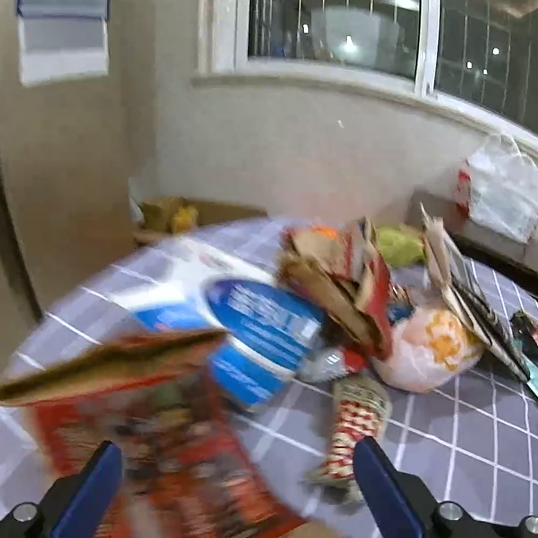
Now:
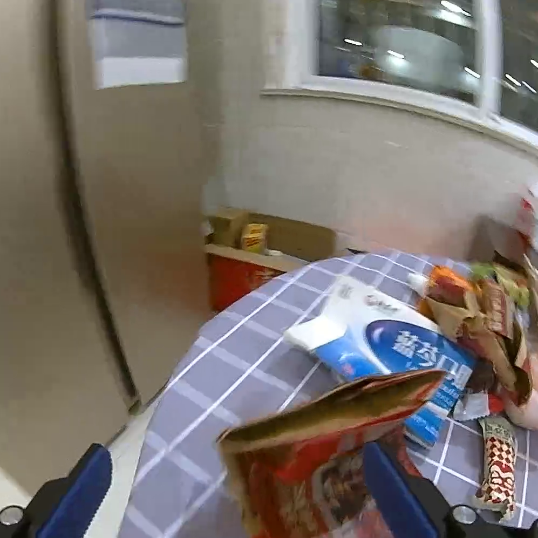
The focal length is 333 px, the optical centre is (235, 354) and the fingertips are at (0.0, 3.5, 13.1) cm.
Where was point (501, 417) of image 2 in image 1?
[368, 377]
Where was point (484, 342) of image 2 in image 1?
[313, 288]
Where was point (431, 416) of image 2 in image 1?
[266, 376]
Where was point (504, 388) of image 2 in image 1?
[354, 340]
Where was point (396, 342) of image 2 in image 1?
[232, 300]
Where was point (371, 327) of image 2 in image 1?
[208, 287]
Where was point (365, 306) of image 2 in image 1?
[202, 266]
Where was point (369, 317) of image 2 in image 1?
[203, 277]
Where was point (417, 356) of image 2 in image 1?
[255, 312]
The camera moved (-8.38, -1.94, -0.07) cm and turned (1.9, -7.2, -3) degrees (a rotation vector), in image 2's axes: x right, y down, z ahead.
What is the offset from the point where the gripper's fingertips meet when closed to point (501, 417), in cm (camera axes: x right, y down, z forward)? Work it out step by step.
In image 1: (368, 377)
Lens distortion: too large to triangulate
Depth by eye: about 16.9 cm
Right of the camera: about 18.0 cm
Down from the camera: about 4.3 cm
From the fingertips = (right, down, depth) - fingertips = (18.0, 4.3, 16.9) - (0.0, 3.5, 13.1) = (18.0, 0.8, 3.8) cm
Between the fingers? no
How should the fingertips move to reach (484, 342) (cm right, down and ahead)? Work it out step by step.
In image 1: (313, 288)
Lens distortion: too large to triangulate
Depth by eye: about 15.1 cm
Right of the camera: about 14.2 cm
Down from the camera: about -0.7 cm
From the fingertips = (right, down, depth) - fingertips = (14.2, -0.7, 15.1) - (0.0, 3.5, 13.1) = (14.2, -4.2, 2.0) cm
Between the fingers? no
